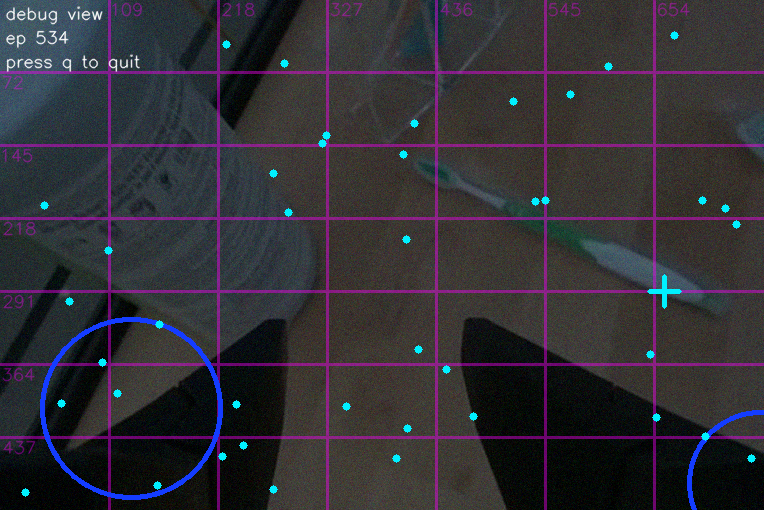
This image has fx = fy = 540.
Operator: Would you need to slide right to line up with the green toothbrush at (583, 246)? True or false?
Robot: True
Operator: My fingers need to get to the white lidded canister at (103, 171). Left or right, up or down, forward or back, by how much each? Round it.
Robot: 9 centimetres left; 1 centimetre up; 10 centimetres forward
